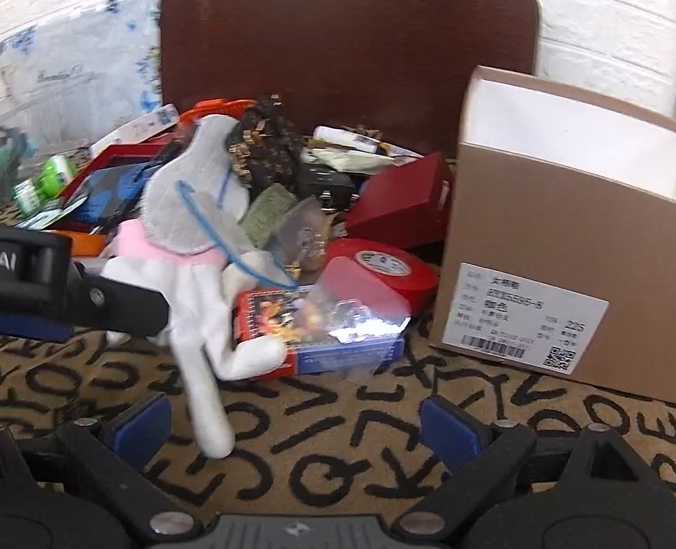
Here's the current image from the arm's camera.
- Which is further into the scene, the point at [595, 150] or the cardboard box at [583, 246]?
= point at [595, 150]
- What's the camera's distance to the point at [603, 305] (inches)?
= 7.1
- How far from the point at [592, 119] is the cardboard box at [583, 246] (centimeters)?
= 29.9
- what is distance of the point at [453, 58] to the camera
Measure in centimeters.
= 41.3
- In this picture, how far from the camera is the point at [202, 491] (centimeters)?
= 16.1
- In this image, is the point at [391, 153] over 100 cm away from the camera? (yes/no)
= no
